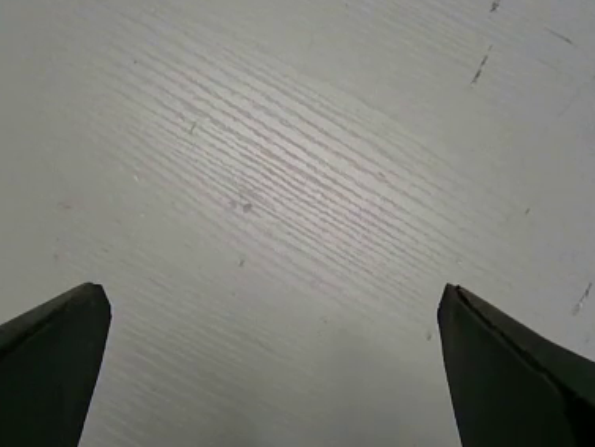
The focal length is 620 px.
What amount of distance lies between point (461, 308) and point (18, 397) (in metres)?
0.088

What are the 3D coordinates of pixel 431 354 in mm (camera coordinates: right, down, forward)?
(54, 53, 248)

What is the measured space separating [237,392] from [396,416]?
0.211 ft

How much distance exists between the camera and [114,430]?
24.6cm

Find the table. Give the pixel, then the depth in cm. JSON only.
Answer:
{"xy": [314, 81], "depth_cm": 26.2}

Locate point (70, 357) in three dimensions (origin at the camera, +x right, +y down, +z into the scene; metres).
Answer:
(-0.046, 0.027, 0.126)

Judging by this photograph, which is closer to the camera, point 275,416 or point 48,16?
point 275,416

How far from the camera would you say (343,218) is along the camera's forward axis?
10.03 inches

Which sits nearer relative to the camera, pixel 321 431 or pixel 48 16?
pixel 321 431

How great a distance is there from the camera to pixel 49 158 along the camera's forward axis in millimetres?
259

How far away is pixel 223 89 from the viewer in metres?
0.262

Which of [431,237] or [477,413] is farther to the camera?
[431,237]

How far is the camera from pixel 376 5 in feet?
0.870

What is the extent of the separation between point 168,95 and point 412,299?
13.3 centimetres

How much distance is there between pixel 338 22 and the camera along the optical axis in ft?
0.867

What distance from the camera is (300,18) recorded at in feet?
0.869

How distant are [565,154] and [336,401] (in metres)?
0.139

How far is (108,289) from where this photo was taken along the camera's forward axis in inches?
9.95
